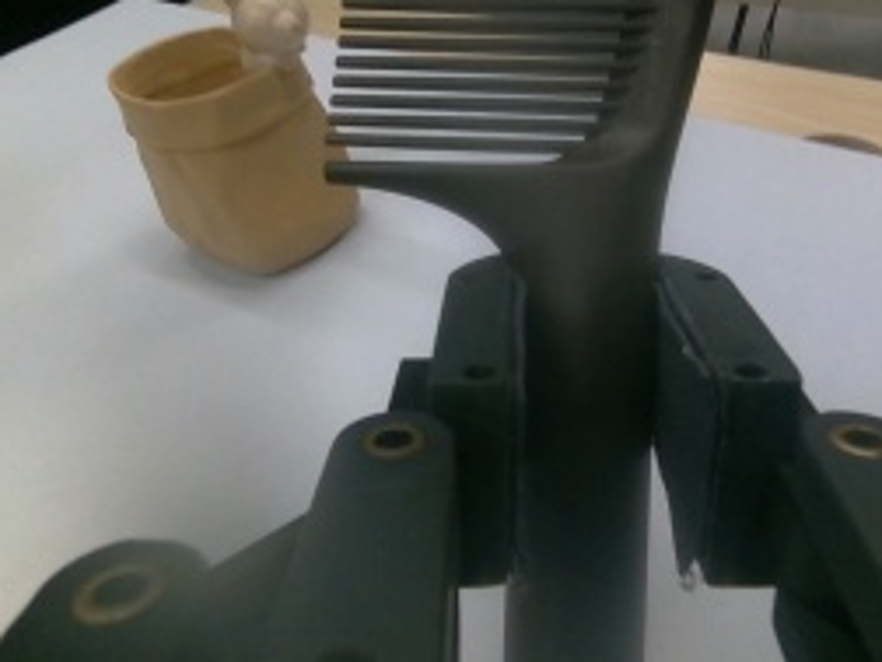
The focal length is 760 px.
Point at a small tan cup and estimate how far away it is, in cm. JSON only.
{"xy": [232, 148], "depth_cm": 27.4}
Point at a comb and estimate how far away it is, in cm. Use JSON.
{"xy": [596, 169], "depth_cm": 8.4}
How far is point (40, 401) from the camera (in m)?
0.272
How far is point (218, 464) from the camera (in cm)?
23.9
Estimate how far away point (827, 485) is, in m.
0.063
